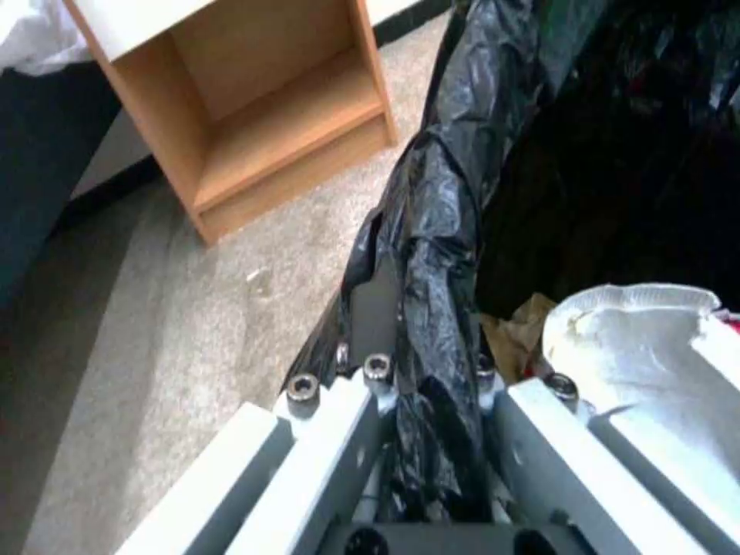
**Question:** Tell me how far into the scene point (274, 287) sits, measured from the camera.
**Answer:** 60.0 cm or so.

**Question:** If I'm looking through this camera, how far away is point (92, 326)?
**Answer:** Around 73.4 cm.

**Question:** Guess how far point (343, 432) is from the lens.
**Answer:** Depth: 7.9 cm.

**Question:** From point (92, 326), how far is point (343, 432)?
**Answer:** Looks like 84.6 cm.

